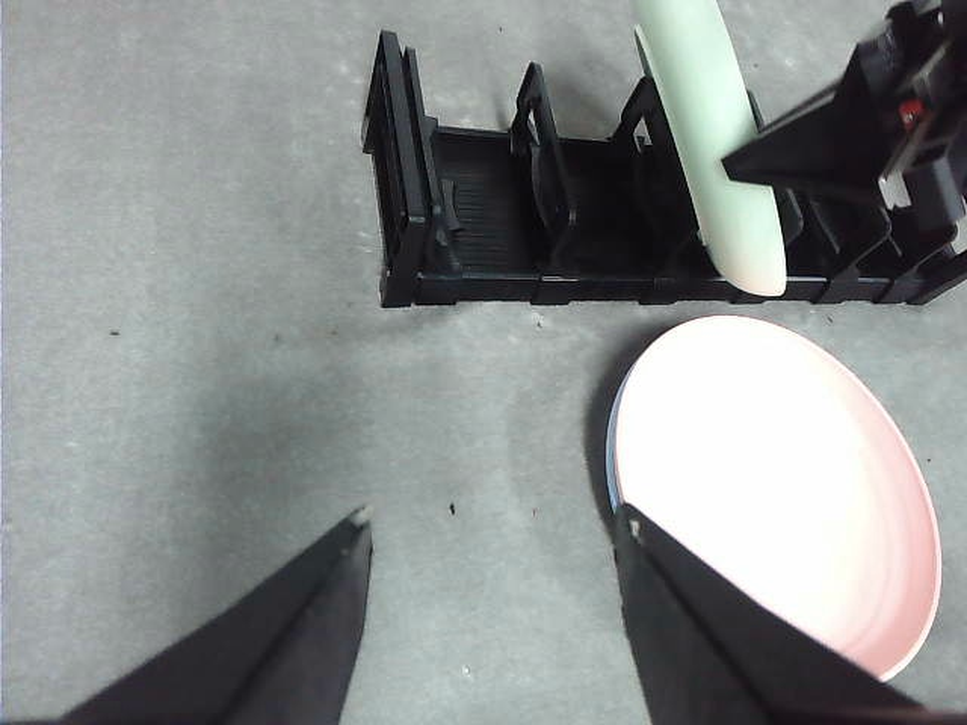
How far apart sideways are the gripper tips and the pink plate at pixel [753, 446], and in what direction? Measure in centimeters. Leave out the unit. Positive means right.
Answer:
15.0
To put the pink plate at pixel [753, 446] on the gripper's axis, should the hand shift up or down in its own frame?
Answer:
down
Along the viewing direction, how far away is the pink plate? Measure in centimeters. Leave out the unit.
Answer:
40.4
